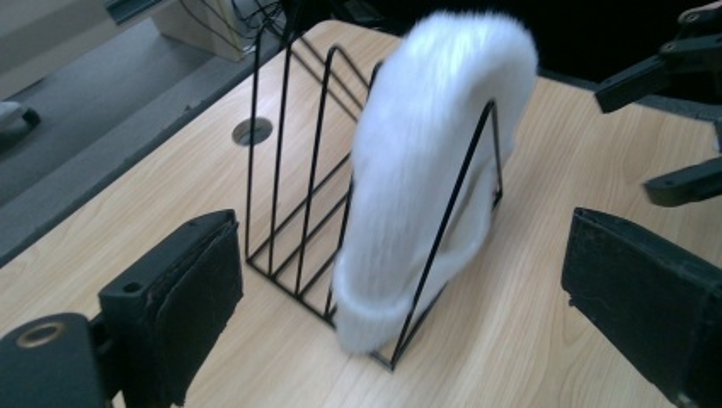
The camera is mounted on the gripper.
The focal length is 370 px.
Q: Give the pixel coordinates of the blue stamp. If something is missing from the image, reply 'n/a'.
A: n/a
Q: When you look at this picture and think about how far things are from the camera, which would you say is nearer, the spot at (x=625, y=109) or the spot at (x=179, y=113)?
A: the spot at (x=625, y=109)
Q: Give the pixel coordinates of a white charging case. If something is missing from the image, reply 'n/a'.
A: n/a
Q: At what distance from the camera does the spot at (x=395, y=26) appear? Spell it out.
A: one hundred fifty-eight centimetres
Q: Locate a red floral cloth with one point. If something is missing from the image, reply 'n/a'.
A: n/a
